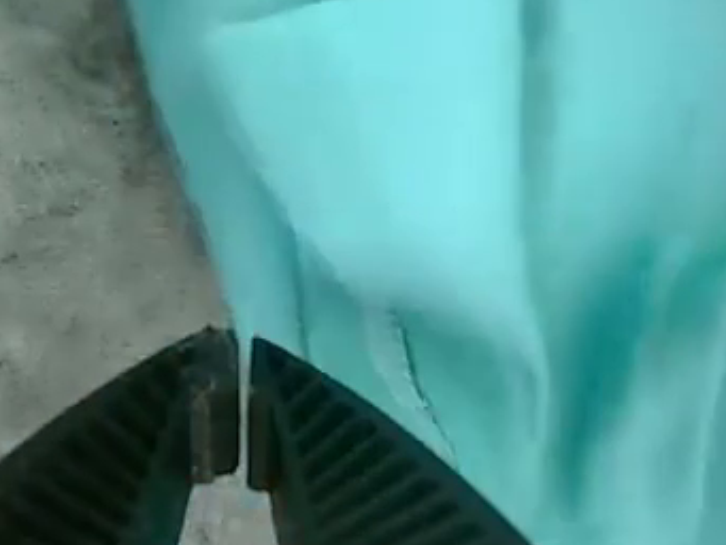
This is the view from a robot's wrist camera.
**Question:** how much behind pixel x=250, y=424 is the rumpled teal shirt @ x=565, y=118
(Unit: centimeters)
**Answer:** 2.0 cm

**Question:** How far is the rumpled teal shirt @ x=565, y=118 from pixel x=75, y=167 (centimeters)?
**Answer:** 7.7 cm

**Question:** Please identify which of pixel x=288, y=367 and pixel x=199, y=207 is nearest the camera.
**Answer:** pixel x=288, y=367

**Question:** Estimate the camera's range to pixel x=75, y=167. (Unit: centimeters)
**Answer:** 15.1 cm

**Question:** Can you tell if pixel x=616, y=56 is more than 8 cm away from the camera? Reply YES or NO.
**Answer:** YES

